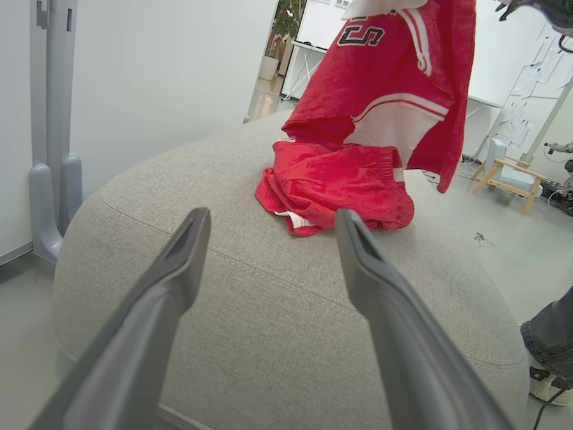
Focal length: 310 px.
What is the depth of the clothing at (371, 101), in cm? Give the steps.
Real span ≈ 19.8 cm
Edge pixels: (313, 76), (462, 141)
Span in the image = √((462 - 313)² + (141 - 76)²) = 163 px
Distance = focal length × real span / span in the image = 310 × 19.8 / 163 = 37.7 cm
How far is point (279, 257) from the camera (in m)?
0.315
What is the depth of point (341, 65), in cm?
38.8
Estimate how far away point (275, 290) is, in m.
0.297
